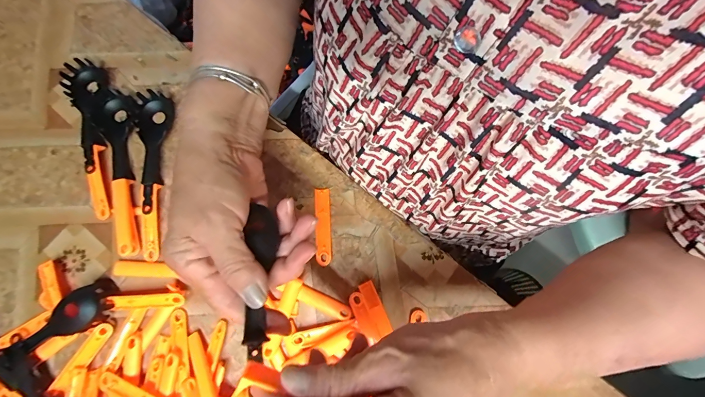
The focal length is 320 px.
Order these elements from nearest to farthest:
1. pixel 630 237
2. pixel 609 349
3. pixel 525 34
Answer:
pixel 525 34, pixel 609 349, pixel 630 237

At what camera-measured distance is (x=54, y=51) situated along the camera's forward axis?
0.362 metres

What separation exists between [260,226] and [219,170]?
52mm

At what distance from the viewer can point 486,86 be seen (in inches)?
7.09

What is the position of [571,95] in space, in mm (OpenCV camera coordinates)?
(110, -52, 161)

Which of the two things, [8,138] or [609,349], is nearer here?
[609,349]

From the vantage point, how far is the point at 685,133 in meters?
0.150

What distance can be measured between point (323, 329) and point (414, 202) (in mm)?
145

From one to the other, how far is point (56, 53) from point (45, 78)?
0.030 meters

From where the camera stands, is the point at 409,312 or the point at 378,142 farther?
the point at 409,312

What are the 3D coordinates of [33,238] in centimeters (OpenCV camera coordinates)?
(-31.8, 4.0, 32.0)

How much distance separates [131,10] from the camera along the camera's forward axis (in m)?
0.375

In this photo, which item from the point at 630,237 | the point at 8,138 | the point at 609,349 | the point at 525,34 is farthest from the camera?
the point at 8,138

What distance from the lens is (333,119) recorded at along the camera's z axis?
0.914 feet

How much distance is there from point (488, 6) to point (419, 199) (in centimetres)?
16.1

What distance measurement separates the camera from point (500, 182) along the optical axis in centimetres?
22.1

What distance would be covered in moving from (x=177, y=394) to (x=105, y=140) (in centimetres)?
25.9

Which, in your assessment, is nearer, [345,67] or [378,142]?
[345,67]

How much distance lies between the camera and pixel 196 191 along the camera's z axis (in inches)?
7.79

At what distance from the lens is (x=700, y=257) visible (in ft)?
0.715

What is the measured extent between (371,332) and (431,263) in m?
0.087

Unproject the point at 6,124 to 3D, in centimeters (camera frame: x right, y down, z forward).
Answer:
(-37.1, -7.9, 34.4)

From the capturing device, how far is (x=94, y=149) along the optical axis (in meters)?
0.325
